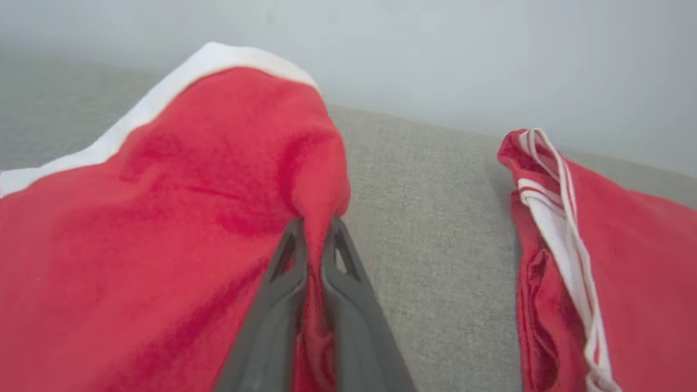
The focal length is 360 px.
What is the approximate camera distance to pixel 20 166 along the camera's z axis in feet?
0.691

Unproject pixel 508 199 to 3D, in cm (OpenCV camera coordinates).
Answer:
(11.0, 0.2, 25.2)

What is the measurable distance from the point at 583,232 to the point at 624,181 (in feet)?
0.463

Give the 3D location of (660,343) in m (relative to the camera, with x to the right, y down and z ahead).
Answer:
(0.139, 0.065, 0.157)

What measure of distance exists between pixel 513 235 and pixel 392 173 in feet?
0.286

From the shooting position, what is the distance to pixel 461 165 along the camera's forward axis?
0.895 feet

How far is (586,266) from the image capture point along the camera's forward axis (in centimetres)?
17.6

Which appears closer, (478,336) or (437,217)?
(478,336)

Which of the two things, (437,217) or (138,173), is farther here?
(437,217)

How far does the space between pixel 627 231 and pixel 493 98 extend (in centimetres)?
27.0

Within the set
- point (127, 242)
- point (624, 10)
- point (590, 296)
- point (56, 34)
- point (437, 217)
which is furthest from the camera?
point (56, 34)

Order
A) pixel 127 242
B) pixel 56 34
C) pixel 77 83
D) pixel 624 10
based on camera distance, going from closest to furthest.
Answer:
pixel 127 242 < pixel 77 83 < pixel 624 10 < pixel 56 34

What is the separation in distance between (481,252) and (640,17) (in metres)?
0.318

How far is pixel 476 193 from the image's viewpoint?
0.251 meters

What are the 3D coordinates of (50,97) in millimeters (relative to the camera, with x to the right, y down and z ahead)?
(-233, -77, 266)

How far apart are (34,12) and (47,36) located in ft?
0.101

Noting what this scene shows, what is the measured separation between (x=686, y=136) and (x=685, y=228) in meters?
0.304

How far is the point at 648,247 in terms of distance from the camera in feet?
0.633

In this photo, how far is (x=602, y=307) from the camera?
16.4 centimetres

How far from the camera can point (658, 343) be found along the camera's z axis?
6.17 inches

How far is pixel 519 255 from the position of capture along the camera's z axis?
0.711ft

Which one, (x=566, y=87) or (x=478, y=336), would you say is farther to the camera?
(x=566, y=87)

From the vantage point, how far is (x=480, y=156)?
28.5 centimetres
